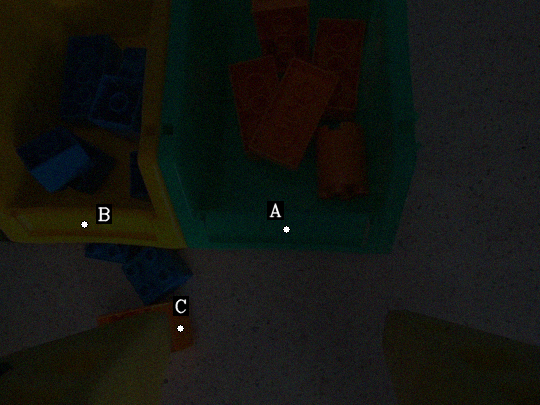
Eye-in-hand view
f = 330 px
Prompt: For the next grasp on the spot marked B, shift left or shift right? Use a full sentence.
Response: The lateral correction needed for the spot marked B is to the left.

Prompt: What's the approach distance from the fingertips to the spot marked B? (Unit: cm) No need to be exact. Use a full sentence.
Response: Along where the gripper points, the separation between its tips and the spot marked B is 11 cm.

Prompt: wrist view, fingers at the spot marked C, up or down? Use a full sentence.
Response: To be aimed dead at the spot marked C, I should move in my camera view down.

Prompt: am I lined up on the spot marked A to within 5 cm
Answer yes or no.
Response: yes

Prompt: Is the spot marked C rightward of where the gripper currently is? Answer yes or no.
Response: no

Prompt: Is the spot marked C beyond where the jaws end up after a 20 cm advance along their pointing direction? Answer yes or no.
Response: no

